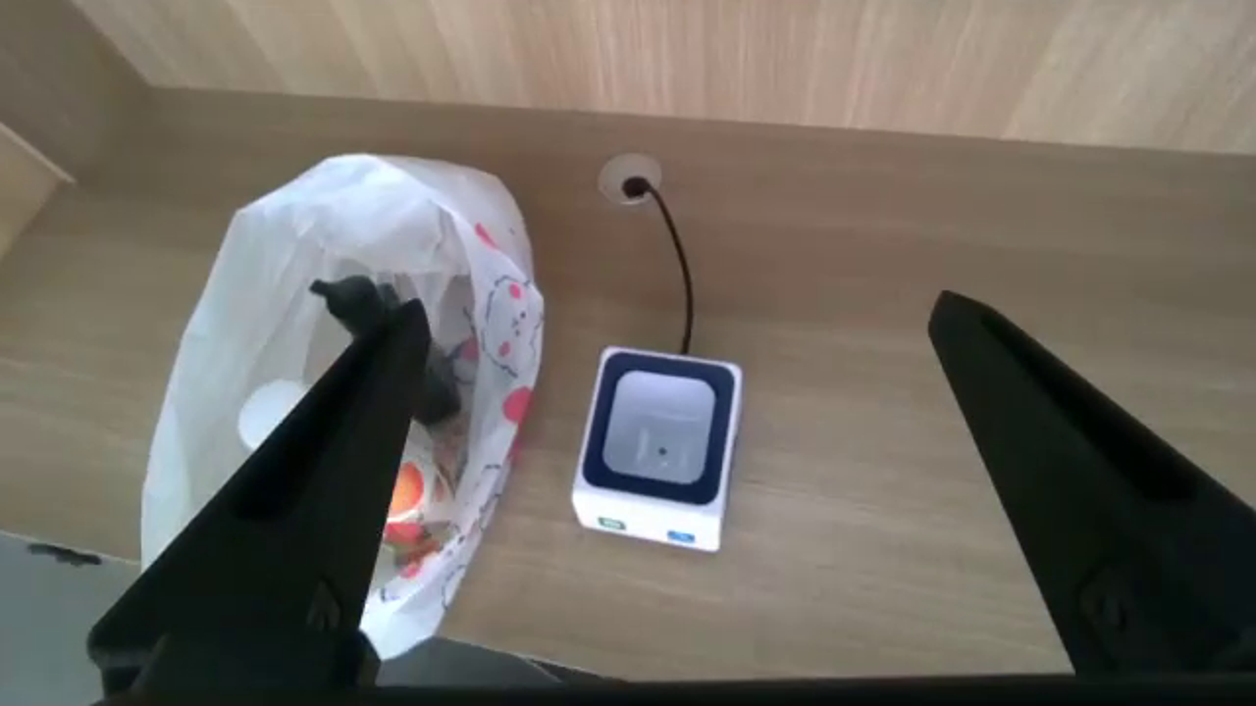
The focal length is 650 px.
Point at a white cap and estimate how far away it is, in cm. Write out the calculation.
Location: (271, 401)
Edge pixels: (241, 436), (291, 381)
Apparent size = √((291 − 241)² + (436 − 381)²) = 74 px
Actual size ≈ 3.4 cm
Depth = focal length × actual size ÷ apparent size = 650 × 3.4 ÷ 74 = 29.9 cm
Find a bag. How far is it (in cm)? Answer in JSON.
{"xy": [399, 218], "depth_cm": 50.1}
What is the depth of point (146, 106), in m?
0.71
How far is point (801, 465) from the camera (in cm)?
44.7
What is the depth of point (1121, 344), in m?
0.47
